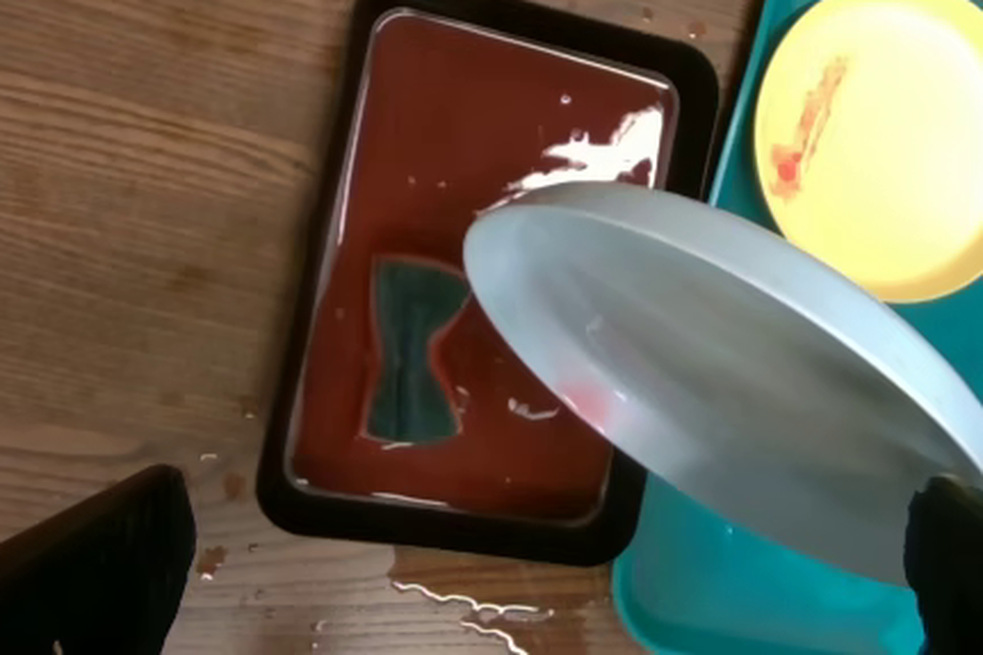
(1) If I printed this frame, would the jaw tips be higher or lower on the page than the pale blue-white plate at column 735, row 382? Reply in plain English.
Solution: The jaw tips are lower in the frame.
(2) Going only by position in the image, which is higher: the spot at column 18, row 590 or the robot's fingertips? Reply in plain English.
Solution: The robot's fingertips are higher in the image.
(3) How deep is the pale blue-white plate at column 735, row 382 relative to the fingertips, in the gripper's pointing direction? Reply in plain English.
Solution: For the fingertips to be even with the pale blue-white plate at column 735, row 382, the arm must advance 0.126 metres.
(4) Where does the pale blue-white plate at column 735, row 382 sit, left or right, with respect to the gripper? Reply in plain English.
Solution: Relative to my fingers, the pale blue-white plate at column 735, row 382 is on my right.
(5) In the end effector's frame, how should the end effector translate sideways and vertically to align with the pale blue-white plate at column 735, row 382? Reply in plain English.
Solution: The in-plane displacement from the gripper axis to the pale blue-white plate at column 735, row 382 amounts to 0.060 metres to the right and 0.073 metres down.
